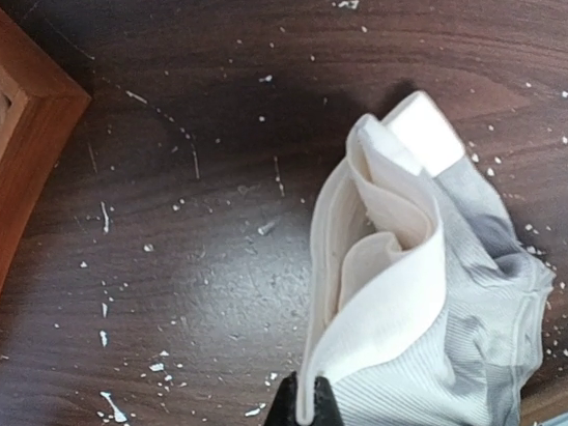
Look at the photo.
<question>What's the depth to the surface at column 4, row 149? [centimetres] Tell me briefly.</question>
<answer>10.6 cm, roughly.</answer>
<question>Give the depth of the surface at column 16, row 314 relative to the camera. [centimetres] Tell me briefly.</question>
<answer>Approximately 18.6 cm.</answer>
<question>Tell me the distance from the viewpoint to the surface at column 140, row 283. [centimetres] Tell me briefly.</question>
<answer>The camera is 17.5 cm from the surface at column 140, row 283.</answer>
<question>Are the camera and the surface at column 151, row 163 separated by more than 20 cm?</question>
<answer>No</answer>
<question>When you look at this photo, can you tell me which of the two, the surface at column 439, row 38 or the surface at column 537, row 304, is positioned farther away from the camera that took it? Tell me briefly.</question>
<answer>The surface at column 537, row 304 is the more distant one.</answer>
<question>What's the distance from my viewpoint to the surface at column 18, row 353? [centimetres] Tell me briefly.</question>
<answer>Depth: 19.7 cm.</answer>
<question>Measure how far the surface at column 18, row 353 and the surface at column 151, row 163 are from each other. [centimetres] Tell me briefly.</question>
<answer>Roughly 19.4 cm.</answer>
